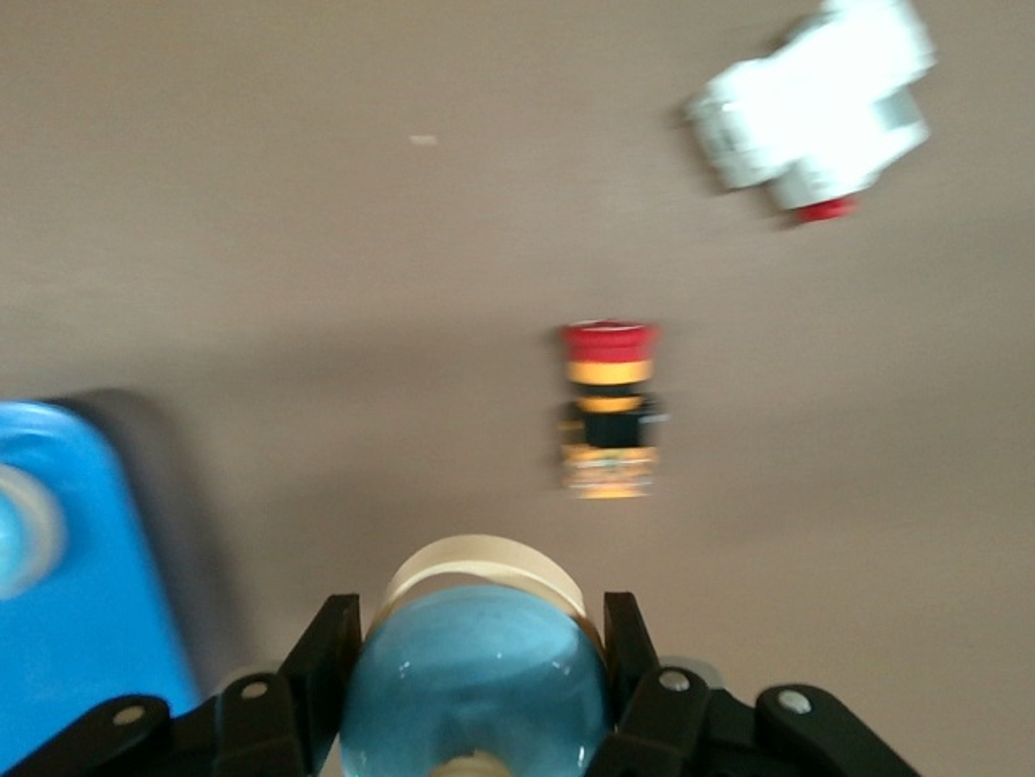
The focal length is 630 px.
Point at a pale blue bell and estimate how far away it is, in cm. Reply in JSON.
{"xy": [474, 679], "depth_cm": 11.4}
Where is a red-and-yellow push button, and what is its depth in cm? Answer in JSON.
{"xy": [610, 413], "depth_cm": 27.5}
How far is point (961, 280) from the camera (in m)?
0.296
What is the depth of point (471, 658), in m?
0.116
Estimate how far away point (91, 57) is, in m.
0.269
